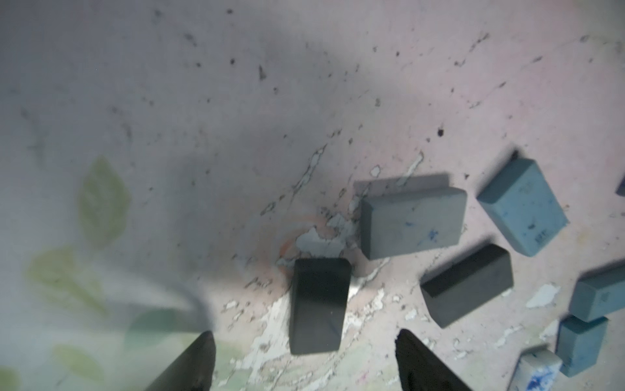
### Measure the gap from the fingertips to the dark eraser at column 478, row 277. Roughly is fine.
9 centimetres.

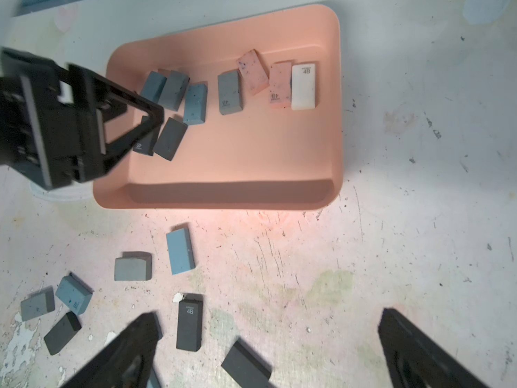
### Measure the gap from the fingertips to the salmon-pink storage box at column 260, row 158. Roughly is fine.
19 centimetres.

